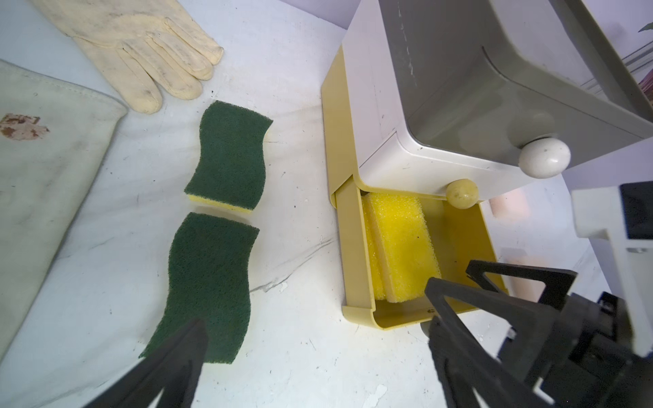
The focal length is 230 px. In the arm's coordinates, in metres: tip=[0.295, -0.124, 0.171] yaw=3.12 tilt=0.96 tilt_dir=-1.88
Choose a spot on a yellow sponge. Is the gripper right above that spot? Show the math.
Yellow sponge: at (402, 240)
Going straight down, the gripper lands at: (262, 322)
Gap right in the picture ≈ 0.142 m
Gap up in the picture ≈ 0.078 m
Picture right, in the arm's axes = (cos(yaw), sin(yaw)) = (cos(3.12), sin(3.12)) = (-1.000, 0.022)
Picture up, in the arm's axes = (-sin(yaw), cos(yaw)) = (-0.022, -1.000)
Move = gap right * picture right + gap up * picture up = 0.142 * (-1.000, 0.022) + 0.078 * (-0.022, -1.000) = (-0.144, -0.075) m
Goal = tip + move = (0.295, -0.124) + (-0.144, -0.075) = (0.151, -0.199) m
Length of the move = sqrt((-0.144)^2 + (-0.075)^2) = 0.162 m
Lined up (within 0.02 m)? 0.162 >= 0.02, so no
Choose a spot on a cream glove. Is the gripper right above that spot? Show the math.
Cream glove: at (137, 37)
Going straight down, the gripper lands at: (262, 322)
Gap right in the picture ≈ -0.177 m
Gap up in the picture ≈ 0.282 m
Picture right, in the arm's axes = (cos(yaw), sin(yaw)) = (cos(3.12), sin(3.12)) = (-1.000, 0.022)
Picture up, in the arm's axes = (-sin(yaw), cos(yaw)) = (-0.022, -1.000)
Move = gap right * picture right + gap up * picture up = -0.177 * (-1.000, 0.022) + 0.282 * (-0.022, -1.000) = (0.171, -0.286) m
Goal = tip + move = (0.295, -0.124) + (0.171, -0.286) = (0.466, -0.410) m
Length of the move = sqrt(0.171^2 + (-0.286)^2) = 0.333 m
Lined up (within 0.02 m)? 0.333 >= 0.02, so no
